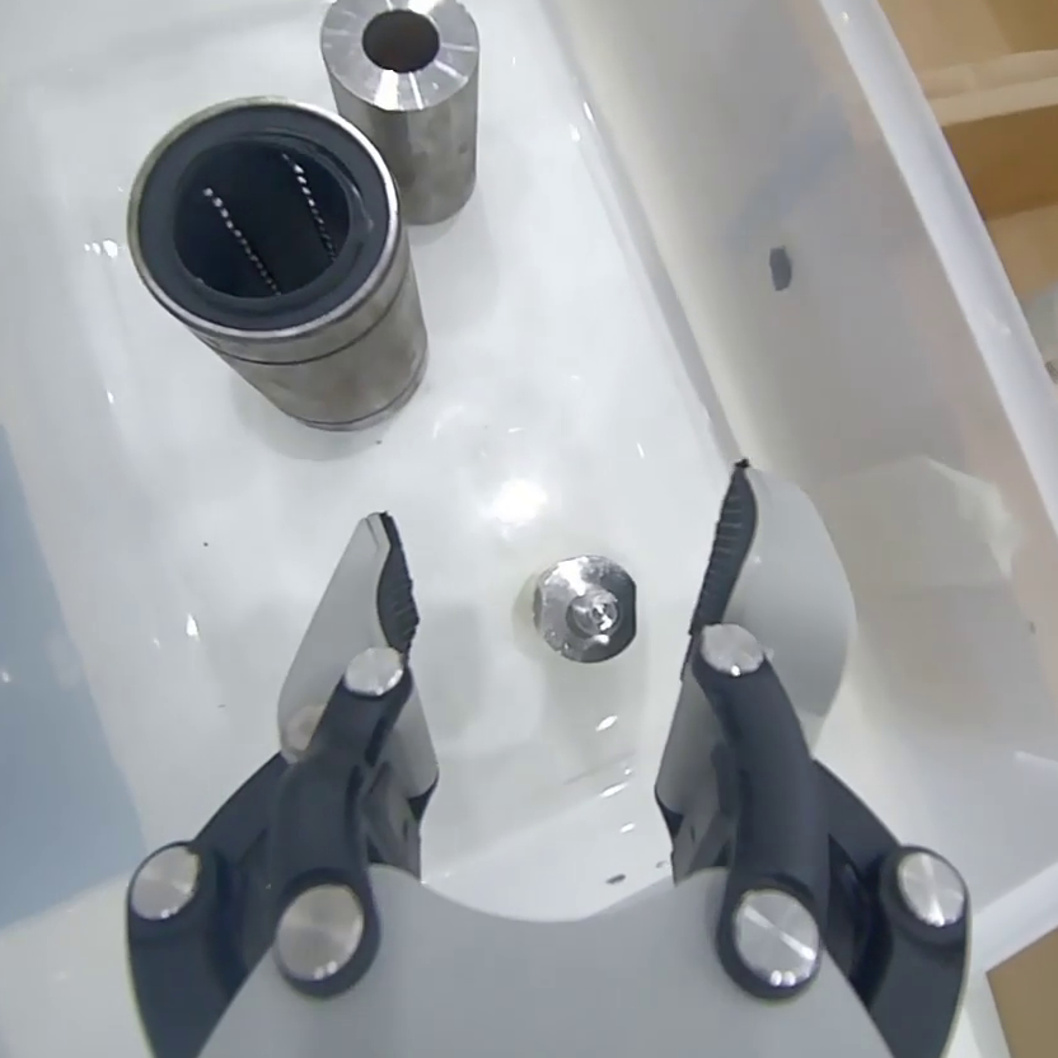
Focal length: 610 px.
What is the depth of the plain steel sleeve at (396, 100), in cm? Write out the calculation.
True size ≈ 3.5 cm
Edges: (335, 100), (477, 100)
Apparent size = 477 - 335 = 142 px
Depth = focal length * true size / apparent size = 610 * 3.5 / 142 = 15.0 cm
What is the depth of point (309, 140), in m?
0.12
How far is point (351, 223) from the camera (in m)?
0.12
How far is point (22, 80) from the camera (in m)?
0.18
